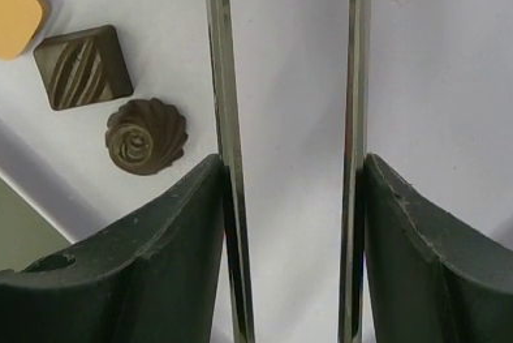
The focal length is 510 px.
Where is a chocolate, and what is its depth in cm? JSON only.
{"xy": [81, 65], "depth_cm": 17.4}
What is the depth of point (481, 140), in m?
0.20
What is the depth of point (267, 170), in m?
0.20
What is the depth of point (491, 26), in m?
0.19
